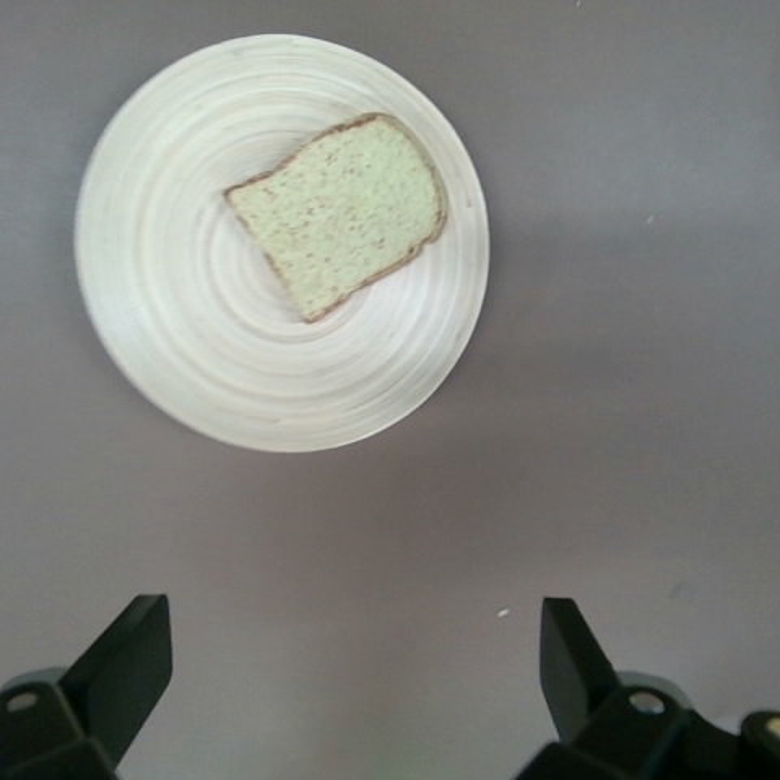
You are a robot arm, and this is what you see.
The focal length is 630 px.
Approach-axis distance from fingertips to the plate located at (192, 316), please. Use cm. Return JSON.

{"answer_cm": 33.4}

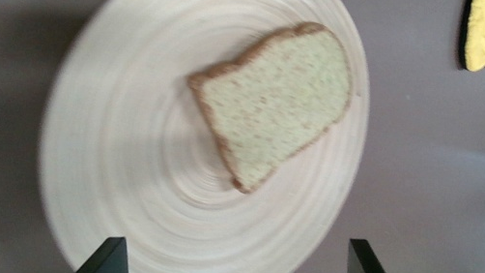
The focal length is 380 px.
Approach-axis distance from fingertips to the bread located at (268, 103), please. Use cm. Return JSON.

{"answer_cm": 15.9}

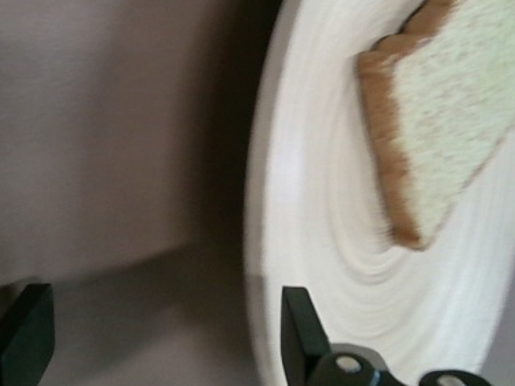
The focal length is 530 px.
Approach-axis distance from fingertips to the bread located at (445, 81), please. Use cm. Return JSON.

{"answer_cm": 11.7}

